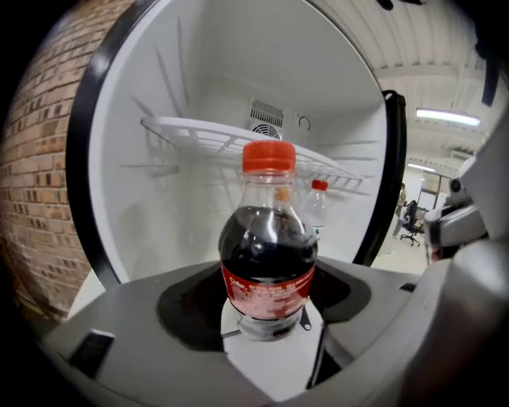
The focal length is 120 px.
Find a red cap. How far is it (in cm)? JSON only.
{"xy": [260, 154], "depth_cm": 6.7}
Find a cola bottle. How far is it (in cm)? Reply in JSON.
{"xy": [267, 243], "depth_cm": 6.2}
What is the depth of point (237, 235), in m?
0.069
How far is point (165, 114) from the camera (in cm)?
9.0
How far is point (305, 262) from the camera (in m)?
0.066
